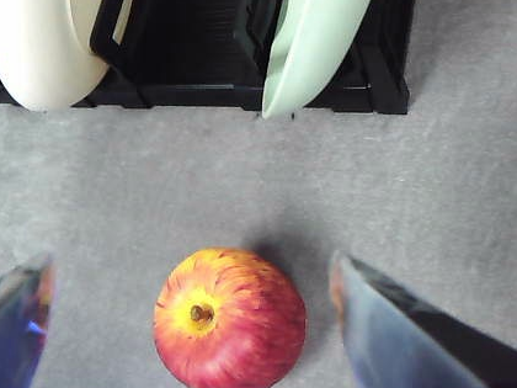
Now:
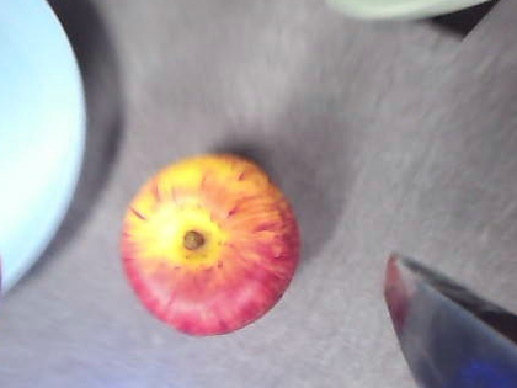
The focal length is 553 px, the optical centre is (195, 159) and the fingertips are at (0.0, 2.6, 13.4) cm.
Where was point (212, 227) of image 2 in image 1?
[208, 298]
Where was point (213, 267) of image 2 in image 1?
[213, 330]
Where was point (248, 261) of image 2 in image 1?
[234, 317]
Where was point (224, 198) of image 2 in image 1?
[210, 273]
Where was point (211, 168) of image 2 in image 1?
[201, 254]
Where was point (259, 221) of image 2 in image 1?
[237, 283]
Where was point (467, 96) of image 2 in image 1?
[422, 156]
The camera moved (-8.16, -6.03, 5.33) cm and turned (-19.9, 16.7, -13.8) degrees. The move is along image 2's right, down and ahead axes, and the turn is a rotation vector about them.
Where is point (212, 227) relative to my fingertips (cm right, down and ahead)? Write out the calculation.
Match in image 1: (208, 298)
Lens distortion: small
Corrected for the turn = (208, 298) rotated by (19.9, -16.7, 13.8) degrees = (34, 84)
Disparity in x = 34 - 212 = -178 px
Pixels from centre = 34 - 195 = -161 px
Depth = (focal length · move right - pixels from centre · move ahead) / disparity = (553 · (-8.16) - (-161) · 5.33) / (-178) = (-4512.48 - (-858.13)) / (-178) = -3654.35 / (-178) = 20.5 cm
Right of the camera = (x - centre x) · depth / focal length = (212 - 195) · 20.5 / 553 = 0.6 cm
Down from the camera = (y - centre y) · depth / focal length = (227 - 159) · 20.5 / 553 = 2.5 cm
Offset = (right, down, depth) - fingertips = (0.6, 2.5, 20.5) - (0.0, 2.6, 13.4) = (0.6, -0.1, 7.1) cm
Would closing now pinch that exact spot? no
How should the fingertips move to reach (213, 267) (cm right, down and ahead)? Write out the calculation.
Match in image 1: (213, 330)
Lens distortion: small
Corrected for the turn = (213, 330) rotated by (19.9, -16.7, 13.8) degrees = (33, 116)
Disparity in x = 33 - 213 = -180 px
Pixels from centre = 33 - 195 = -162 px
Depth = (focal length · move right - pixels from centre · move ahead) / disparity = (553 · (-8.16) - (-162) · 5.33) / (-180) = (-4512.48 - (-863.46)) / (-180) = -3649.02 / (-180) = 20.3 cm
Right of the camera = (x - centre x) · depth / focal length = (213 - 195) · 20.3 / 553 = 0.7 cm
Down from the camera = (y - centre y) · depth / focal length = (267 - 159) · 20.3 / 553 = 4.0 cm
Offset = (right, down, depth) - fingertips = (0.7, 4.0, 20.3) - (0.0, 2.6, 13.4) = (0.7, 1.4, 6.9) cm
Would closing now pinch that exact spot? no
